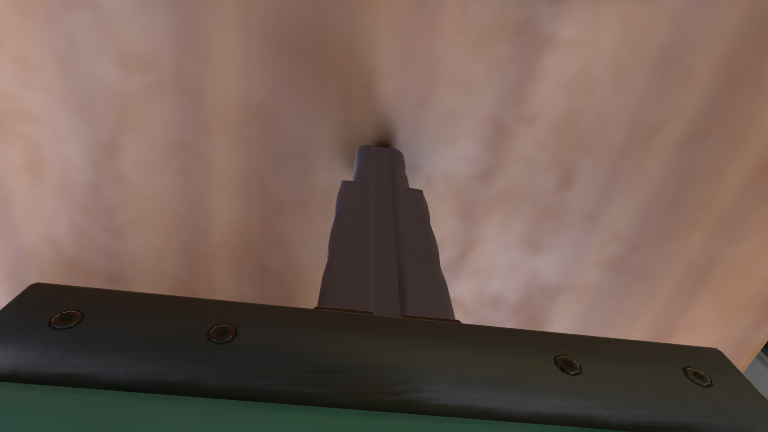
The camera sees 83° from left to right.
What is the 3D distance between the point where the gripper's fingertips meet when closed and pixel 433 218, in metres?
0.04

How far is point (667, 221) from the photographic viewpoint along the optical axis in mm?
234

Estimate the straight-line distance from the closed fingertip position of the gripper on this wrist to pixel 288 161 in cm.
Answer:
4.4

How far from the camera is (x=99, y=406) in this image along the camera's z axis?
0.183 ft

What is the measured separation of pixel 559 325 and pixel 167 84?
9.94 inches

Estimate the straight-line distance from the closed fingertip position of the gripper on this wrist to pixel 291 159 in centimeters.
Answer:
4.3

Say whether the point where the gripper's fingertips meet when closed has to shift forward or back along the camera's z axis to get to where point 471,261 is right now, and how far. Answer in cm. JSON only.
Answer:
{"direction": "forward", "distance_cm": 3.7}

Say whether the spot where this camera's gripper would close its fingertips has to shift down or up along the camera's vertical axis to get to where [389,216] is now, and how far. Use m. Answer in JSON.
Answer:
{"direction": "down", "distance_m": 0.022}

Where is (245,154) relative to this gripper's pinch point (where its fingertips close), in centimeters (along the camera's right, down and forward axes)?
(-6.4, -0.8, 0.4)

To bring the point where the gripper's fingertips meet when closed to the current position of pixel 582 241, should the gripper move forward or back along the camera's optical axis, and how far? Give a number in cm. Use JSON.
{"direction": "forward", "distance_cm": 3.2}

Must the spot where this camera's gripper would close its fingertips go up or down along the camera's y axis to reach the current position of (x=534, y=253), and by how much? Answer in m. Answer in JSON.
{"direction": "down", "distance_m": 0.043}

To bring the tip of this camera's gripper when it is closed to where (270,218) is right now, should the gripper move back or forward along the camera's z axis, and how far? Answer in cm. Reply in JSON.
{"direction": "forward", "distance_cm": 2.2}

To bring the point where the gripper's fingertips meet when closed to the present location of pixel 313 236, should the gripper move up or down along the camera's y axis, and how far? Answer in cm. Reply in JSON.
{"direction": "down", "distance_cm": 3.3}

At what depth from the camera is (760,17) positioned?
0.19m

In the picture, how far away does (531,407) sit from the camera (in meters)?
0.07

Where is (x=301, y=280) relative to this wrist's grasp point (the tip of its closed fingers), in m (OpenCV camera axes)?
(-0.044, 0.058, 0.042)

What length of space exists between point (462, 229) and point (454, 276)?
0.03m

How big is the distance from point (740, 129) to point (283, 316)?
239mm

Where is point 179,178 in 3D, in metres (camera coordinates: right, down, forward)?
(-0.102, -0.019, 0.217)

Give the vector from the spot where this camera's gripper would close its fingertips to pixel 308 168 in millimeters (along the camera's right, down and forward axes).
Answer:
(-34, -2, 8)
